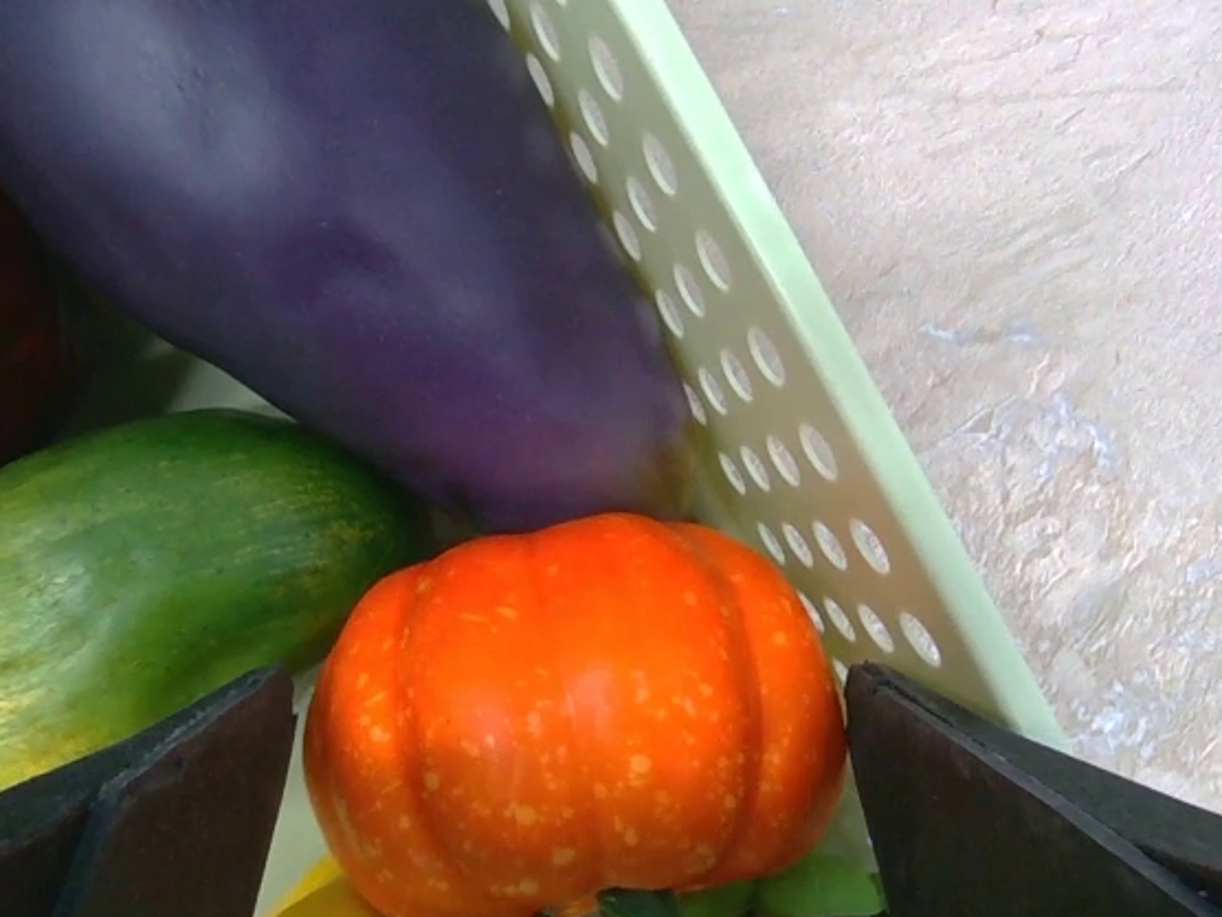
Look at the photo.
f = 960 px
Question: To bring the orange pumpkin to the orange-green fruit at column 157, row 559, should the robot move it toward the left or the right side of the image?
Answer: left

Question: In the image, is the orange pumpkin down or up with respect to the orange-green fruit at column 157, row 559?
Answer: down

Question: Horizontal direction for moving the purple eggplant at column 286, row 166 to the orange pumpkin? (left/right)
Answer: right

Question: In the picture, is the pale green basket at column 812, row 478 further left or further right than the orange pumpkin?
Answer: right

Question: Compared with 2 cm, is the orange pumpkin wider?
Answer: yes

